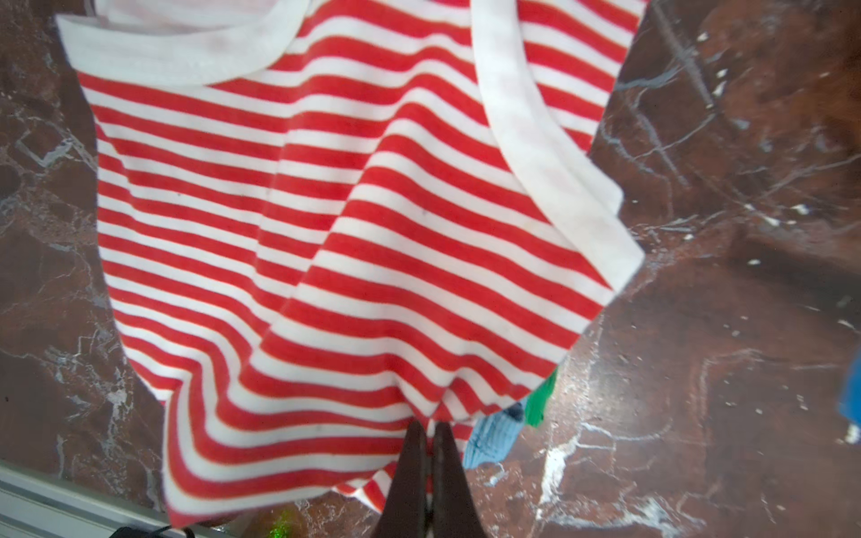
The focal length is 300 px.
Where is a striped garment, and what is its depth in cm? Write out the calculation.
Location: (437, 275)
Opposite edges: (102, 262), (639, 262)
Span in pixels = 639 - 102 = 537 px
Actual span ≈ 20.1 cm
Depth = focal length · actual span / span in pixels = 300 · 20.1 / 537 = 11.2 cm
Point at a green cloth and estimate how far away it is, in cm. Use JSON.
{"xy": [536, 413], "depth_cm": 13.7}
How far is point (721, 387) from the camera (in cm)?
14.8
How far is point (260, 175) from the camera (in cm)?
11.4
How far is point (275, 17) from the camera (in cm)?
10.3
